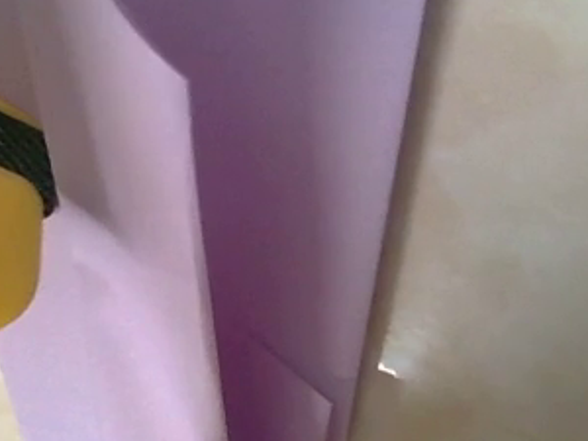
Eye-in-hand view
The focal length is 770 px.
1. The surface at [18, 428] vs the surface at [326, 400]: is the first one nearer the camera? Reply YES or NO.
NO
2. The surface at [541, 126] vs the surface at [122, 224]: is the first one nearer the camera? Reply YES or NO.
YES
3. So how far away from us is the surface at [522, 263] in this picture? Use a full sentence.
From the lens, the surface at [522, 263] is about 8 centimeters away.
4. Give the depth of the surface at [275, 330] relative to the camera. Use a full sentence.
The range from the camera to the surface at [275, 330] is 10 centimeters.
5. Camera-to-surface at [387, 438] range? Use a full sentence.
Relative to the camera, the surface at [387, 438] sits at a depth of 9 centimeters.
